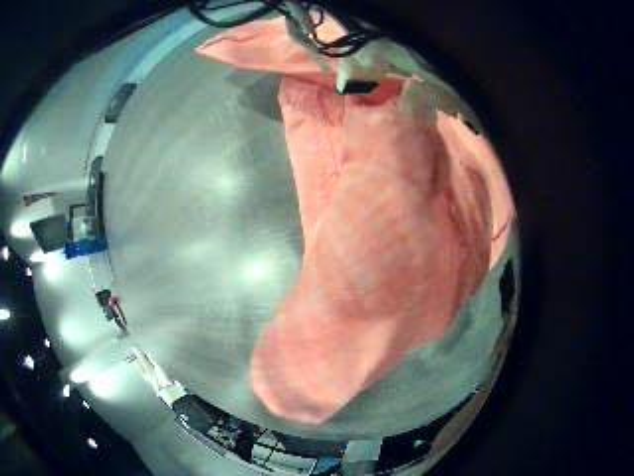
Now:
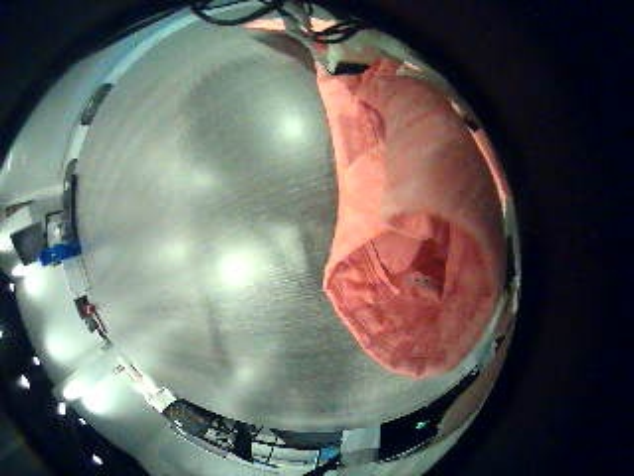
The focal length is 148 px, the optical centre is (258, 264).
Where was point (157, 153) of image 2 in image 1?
[201, 170]
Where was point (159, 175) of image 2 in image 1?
[205, 194]
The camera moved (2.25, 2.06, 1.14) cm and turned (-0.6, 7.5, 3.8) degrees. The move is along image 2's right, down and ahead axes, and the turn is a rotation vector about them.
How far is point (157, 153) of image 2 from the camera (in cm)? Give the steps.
Same point in image 1: (201, 170)
Lens distortion: too large to triangulate
Depth: about 11.0 cm
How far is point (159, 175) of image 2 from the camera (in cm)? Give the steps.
Same point in image 1: (205, 194)
Lens distortion: too large to triangulate
Depth: about 11.6 cm
